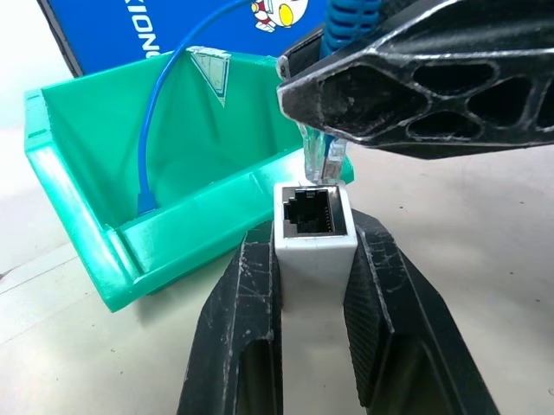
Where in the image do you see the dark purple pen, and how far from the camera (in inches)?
The camera can't see the dark purple pen from here.

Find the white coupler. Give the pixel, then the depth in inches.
x=313, y=226, 3.3 inches

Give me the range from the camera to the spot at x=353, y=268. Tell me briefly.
3.0 inches from the camera.

